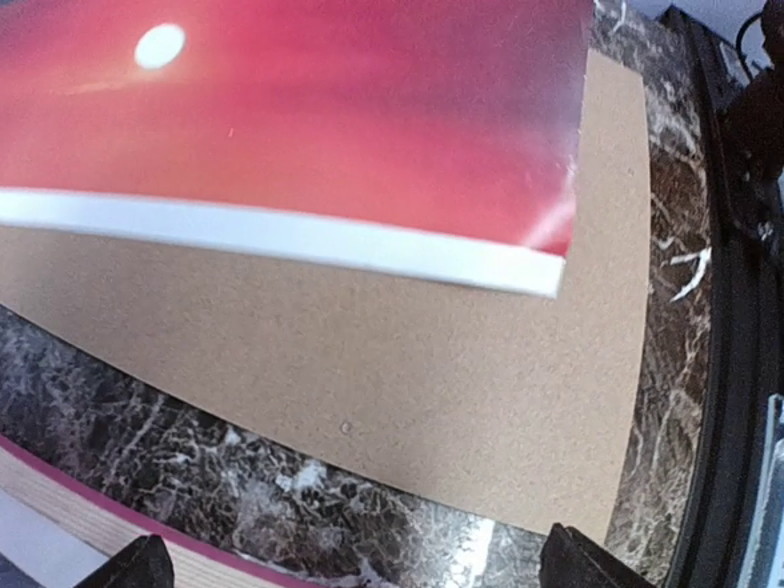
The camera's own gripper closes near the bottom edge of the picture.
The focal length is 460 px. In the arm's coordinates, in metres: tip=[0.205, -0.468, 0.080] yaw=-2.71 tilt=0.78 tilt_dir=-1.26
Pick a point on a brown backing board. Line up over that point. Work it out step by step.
Brown backing board: pixel (484, 403)
Spot straight below the gripper: (336, 535)
Offset right in the picture ≈ 0.057 m
Offset up in the picture ≈ 0.047 m
Picture right, in the arm's axes = (cos(yaw), sin(yaw)) = (cos(-2.71), sin(-2.71)) = (-0.908, -0.418)
Picture up, in the arm's axes = (-sin(yaw), cos(yaw)) = (0.418, -0.908)
Move = offset right × picture right + offset up × picture up = 0.057 × (-0.908, -0.418) + 0.047 × (0.418, -0.908) = (-0.032, -0.067) m
Goal = tip + move = (0.205, -0.468) + (-0.032, -0.067) = (0.173, -0.535) m
Length of the move = √((-0.032)² + (-0.067)²) = 0.074 m
Lined up before moving (within 0.02 m)? 0.074 ≥ 0.02, so no
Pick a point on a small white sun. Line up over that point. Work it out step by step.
Small white sun: pixel (159, 47)
Spot straight below the gripper: (336, 535)
Offset right in the picture ≈ -0.086 m
Offset up in the picture ≈ 0.201 m
Picture right, in the arm's axes = (cos(yaw), sin(yaw)) = (cos(-2.71), sin(-2.71)) = (-0.908, -0.418)
Picture up, in the arm's axes = (-sin(yaw), cos(yaw)) = (0.418, -0.908)
Move = offset right × picture right + offset up × picture up = -0.086 × (-0.908, -0.418) + 0.201 × (0.418, -0.908) = (0.162, -0.147) m
Goal = tip + move = (0.205, -0.468) + (0.162, -0.147) = (0.367, -0.615) m
Length of the move = √(0.162² + (-0.147)²) = 0.219 m
Lined up before moving (within 0.02 m)? 0.219 ≥ 0.02, so no
